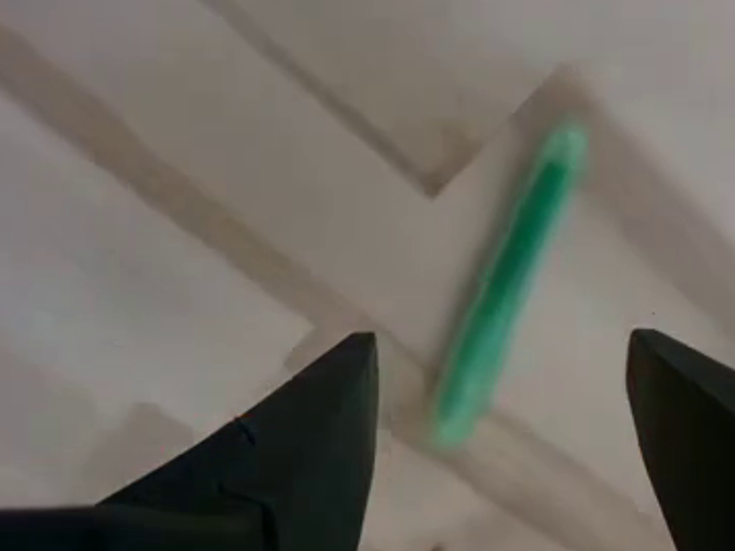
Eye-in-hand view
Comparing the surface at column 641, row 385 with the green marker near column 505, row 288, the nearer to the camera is the surface at column 641, row 385.
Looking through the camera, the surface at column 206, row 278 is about 6.6 in away.
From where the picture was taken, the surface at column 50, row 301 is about 6.7 in away.
